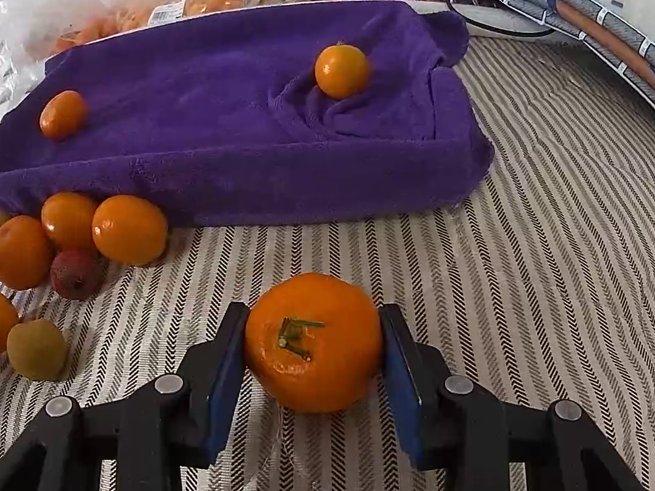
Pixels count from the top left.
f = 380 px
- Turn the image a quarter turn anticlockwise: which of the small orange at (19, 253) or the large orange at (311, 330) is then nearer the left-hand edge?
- The small orange
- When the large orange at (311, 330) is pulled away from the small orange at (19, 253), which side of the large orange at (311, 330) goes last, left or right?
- Left
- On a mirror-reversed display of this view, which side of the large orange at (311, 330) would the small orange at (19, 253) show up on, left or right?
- Right
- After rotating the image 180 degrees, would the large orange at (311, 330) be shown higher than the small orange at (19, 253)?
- Yes
